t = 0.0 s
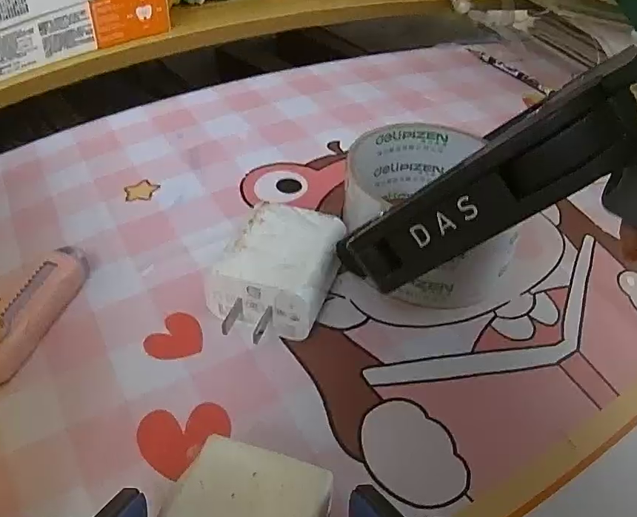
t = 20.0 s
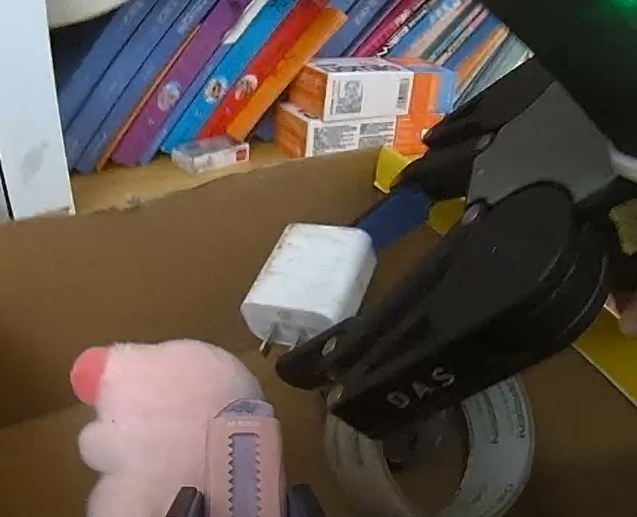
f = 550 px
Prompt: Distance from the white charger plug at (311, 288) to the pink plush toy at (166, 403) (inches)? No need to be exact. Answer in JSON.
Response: {"value_in": 3}

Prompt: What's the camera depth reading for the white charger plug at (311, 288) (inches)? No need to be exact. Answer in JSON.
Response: {"value_in": 9}

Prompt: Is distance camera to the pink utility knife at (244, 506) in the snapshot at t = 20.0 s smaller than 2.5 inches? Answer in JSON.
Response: {"value": false}

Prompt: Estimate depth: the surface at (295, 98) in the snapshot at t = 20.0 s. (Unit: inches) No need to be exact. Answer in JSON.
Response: {"value_in": 18}

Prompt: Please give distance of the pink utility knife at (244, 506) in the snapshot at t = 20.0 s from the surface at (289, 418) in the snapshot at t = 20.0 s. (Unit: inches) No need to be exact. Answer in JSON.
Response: {"value_in": 6}

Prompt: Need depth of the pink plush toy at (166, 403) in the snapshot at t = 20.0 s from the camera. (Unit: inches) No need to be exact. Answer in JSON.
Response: {"value_in": 7}

